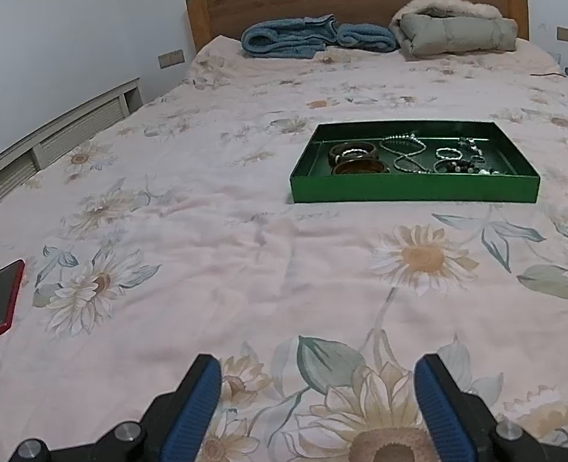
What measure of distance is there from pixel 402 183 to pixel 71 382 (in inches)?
15.66

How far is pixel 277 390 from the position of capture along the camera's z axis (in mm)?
230

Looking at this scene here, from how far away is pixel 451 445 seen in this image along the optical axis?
6.9 cm

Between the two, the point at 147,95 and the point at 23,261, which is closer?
the point at 23,261

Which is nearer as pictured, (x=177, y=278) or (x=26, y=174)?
(x=177, y=278)

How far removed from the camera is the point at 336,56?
143.0 cm

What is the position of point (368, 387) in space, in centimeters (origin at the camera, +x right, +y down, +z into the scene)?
(5.4, 10.1, 21.5)

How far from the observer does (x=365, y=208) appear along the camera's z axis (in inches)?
15.57

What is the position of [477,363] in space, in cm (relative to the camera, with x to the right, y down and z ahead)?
(13.0, 8.8, 20.8)

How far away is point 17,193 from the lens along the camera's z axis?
2.154 feet

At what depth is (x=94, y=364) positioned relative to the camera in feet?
0.925

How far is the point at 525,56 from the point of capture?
1.170 meters

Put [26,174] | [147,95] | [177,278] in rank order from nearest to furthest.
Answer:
[177,278], [26,174], [147,95]

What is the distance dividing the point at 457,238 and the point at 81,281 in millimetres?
431

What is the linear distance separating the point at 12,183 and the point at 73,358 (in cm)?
134.5

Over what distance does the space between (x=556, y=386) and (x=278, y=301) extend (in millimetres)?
228

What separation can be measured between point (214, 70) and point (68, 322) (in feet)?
4.644

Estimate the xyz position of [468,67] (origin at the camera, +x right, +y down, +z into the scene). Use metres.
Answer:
(0.672, -0.633, 1.137)

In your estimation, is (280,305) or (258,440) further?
(280,305)

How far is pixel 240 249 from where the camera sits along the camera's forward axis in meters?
0.377

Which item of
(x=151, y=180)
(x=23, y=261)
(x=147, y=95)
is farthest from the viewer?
(x=147, y=95)

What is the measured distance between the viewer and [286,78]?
50.50 inches

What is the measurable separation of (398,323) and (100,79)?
6.673 feet
